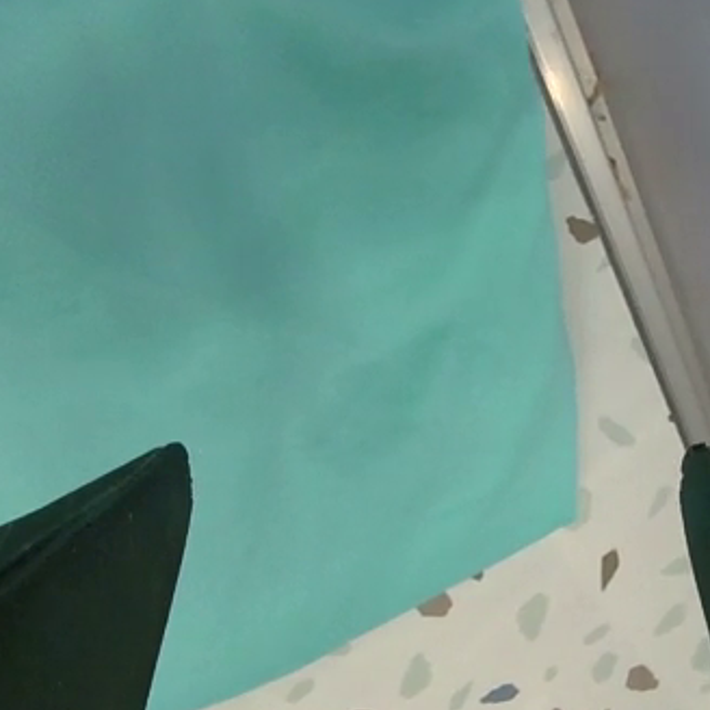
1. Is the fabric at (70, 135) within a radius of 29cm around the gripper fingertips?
Yes.
